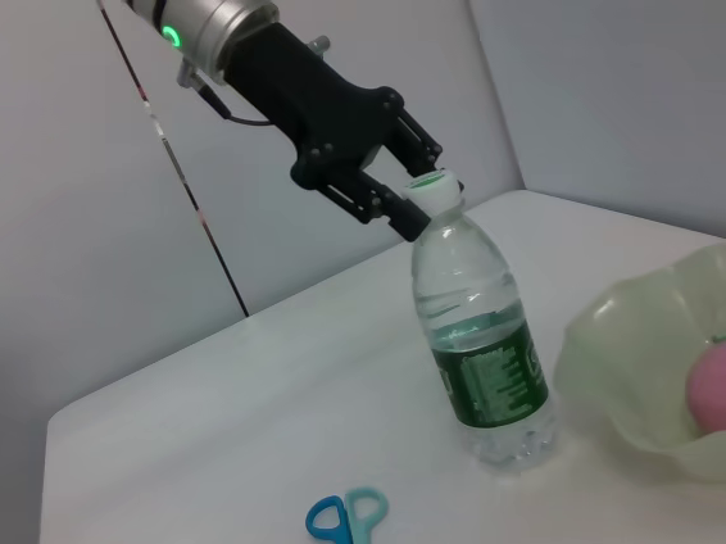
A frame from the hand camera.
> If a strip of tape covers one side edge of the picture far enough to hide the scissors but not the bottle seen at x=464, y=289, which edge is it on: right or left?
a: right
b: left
b
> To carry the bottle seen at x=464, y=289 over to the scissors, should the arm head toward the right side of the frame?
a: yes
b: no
b
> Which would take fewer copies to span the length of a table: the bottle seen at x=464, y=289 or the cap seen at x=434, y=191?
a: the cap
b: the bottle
b
